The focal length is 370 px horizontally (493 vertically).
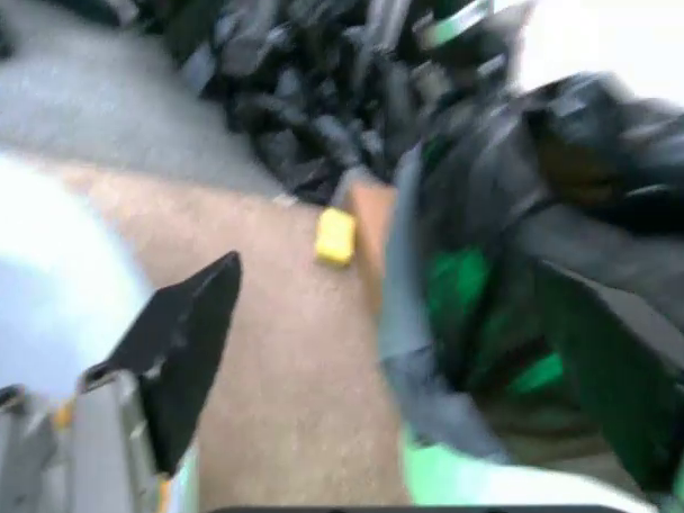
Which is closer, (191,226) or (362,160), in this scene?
(191,226)

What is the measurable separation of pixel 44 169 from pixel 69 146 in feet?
0.235

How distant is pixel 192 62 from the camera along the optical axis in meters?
0.909

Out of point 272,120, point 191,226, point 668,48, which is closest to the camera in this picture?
point 668,48

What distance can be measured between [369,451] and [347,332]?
0.588 ft

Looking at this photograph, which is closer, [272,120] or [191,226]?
[191,226]

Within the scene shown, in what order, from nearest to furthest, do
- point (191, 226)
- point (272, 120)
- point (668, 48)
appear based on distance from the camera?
point (668, 48), point (191, 226), point (272, 120)

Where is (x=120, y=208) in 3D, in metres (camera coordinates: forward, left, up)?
(0.638, 0.388, 0.063)

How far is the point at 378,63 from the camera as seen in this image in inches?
43.06

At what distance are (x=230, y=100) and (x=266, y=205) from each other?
0.809 ft

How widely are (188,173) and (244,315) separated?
31.0 centimetres

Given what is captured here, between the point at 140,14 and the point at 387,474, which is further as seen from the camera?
the point at 140,14

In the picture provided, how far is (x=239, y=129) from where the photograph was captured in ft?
2.968

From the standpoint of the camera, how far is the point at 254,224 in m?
0.730

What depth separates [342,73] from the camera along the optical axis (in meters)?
1.091

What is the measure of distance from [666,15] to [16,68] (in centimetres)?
118.2

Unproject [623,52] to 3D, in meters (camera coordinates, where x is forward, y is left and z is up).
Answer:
(0.568, -0.440, 0.239)

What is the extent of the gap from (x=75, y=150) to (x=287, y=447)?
587mm

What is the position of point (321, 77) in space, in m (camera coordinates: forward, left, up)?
(1.056, 0.060, 0.387)

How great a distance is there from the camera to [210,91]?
0.946m

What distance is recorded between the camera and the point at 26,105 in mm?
717

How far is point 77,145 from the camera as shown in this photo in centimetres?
70.0

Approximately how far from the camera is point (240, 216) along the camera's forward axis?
0.731 metres
